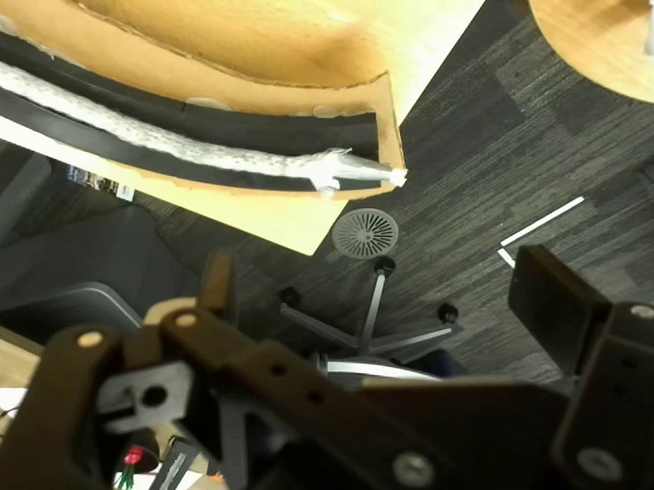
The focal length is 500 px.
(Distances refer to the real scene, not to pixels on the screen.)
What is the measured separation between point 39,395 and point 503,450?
0.258 ft

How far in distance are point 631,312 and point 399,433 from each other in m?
0.080

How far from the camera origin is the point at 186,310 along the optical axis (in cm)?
11.2

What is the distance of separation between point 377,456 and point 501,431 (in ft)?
0.090

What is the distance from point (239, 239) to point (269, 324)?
377 mm

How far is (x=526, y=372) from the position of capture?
1.874 metres

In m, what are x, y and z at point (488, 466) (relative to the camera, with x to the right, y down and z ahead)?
(0.025, 0.034, 0.078)

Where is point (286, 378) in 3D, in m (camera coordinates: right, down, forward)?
(-0.007, 0.023, 0.086)

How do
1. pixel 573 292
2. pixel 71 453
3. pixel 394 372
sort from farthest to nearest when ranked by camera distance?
pixel 394 372 > pixel 573 292 > pixel 71 453

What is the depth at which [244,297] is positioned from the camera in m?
1.725

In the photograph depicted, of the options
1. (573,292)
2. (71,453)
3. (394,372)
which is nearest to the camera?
(71,453)

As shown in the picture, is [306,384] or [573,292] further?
[573,292]

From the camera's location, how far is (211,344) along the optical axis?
102mm

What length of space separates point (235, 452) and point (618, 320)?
0.090 m

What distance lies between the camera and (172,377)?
0.109 m

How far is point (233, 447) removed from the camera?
9.9cm

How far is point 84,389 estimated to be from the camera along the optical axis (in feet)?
0.283

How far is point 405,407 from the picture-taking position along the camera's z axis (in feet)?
0.254

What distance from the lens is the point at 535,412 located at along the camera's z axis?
0.090 m

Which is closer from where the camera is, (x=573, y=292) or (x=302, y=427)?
(x=302, y=427)

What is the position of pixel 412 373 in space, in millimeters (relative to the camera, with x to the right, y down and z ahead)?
(288, 439, 1719)

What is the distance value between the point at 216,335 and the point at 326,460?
0.130 feet

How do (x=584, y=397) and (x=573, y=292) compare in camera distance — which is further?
(x=573, y=292)
